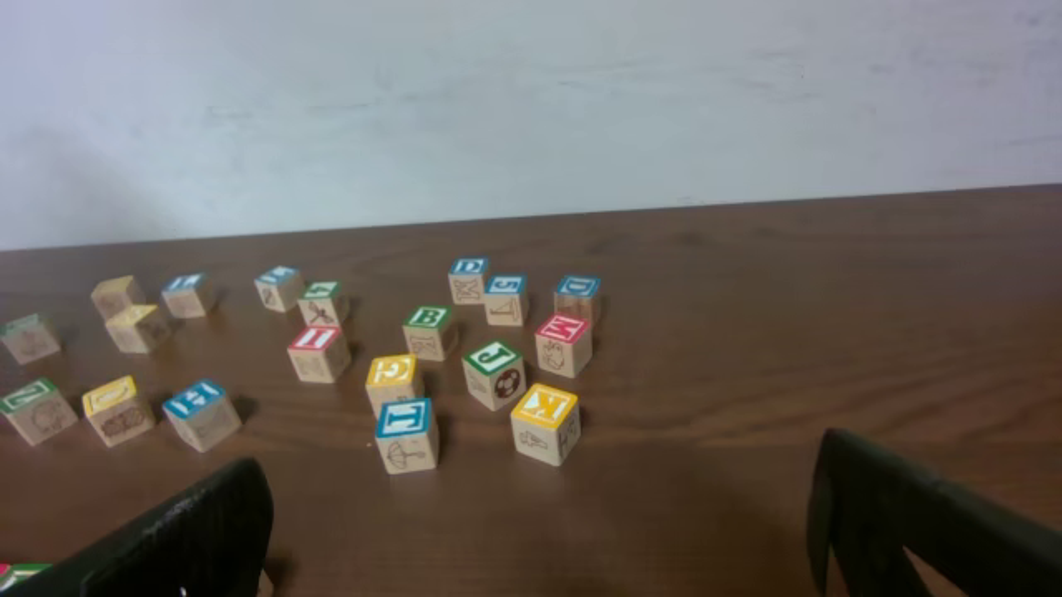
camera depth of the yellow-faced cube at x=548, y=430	0.297 m
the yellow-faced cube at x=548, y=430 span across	0.043 m
